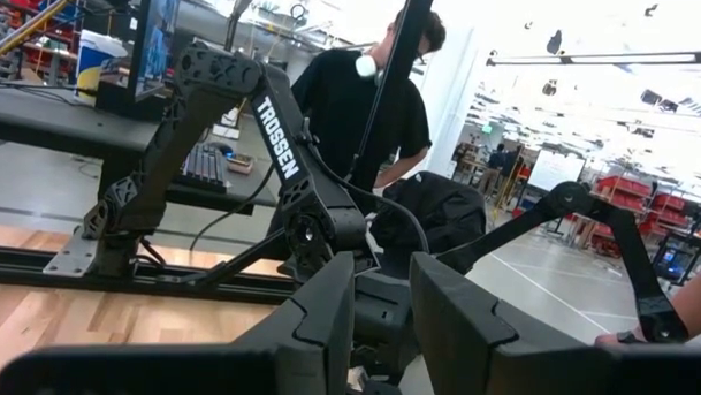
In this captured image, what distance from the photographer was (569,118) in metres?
4.641

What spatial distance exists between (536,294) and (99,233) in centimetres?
389.9

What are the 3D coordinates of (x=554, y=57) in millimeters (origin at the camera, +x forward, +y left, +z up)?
(4145, -2268, 1564)

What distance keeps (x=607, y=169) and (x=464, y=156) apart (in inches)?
67.49

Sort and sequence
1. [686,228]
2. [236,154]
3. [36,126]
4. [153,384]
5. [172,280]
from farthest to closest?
[686,228], [236,154], [36,126], [172,280], [153,384]

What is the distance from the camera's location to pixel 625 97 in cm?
439.4

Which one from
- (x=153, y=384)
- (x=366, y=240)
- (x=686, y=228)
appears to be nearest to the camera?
(x=153, y=384)

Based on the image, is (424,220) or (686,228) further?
(686,228)

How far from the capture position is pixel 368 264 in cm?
38.8

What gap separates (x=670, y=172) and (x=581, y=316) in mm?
2329

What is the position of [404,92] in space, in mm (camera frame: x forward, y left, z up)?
(621, -89, 174)

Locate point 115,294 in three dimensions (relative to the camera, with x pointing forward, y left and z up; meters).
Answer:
(0.561, 0.359, -0.148)

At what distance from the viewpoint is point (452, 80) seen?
12.558 ft

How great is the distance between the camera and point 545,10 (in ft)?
13.448

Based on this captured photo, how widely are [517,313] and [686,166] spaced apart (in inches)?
225.00

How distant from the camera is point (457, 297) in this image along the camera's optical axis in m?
0.075

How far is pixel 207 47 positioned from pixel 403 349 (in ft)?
1.214

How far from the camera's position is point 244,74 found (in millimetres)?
397

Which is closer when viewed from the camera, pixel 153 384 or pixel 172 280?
pixel 153 384

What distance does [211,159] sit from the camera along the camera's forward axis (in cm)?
115.2

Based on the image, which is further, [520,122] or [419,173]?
[520,122]

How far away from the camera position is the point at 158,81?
1.106 metres

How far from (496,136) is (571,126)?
886 mm
